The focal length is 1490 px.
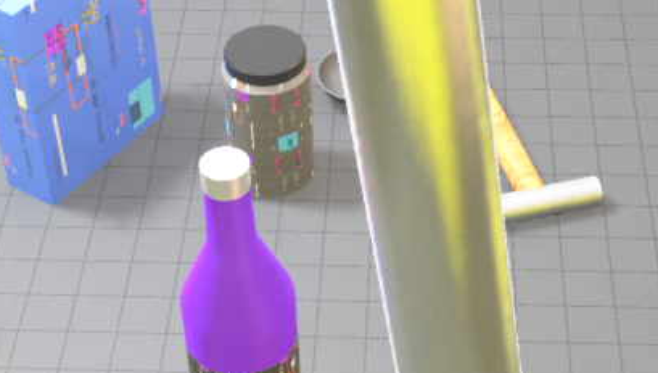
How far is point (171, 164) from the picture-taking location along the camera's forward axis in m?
1.355

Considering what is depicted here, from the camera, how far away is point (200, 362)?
3.209 ft

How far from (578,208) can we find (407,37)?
25.69 inches

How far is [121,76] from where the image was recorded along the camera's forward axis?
1.329 m

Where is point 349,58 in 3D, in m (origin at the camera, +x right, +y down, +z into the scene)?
(0.010, -0.059, 0.685)

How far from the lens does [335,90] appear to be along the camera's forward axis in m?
1.419

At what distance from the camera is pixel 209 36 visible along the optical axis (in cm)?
149.8

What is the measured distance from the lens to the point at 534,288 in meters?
1.228

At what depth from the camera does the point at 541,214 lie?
1276 millimetres

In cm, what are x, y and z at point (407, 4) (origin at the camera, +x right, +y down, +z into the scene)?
(3.5, -8.0, 65.3)

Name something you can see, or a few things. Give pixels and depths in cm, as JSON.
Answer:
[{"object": "box", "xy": [68, 53], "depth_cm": 125.4}, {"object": "jar", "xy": [271, 108], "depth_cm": 124.2}, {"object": "bottle", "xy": [242, 348], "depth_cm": 95.4}]

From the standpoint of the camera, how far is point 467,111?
694mm
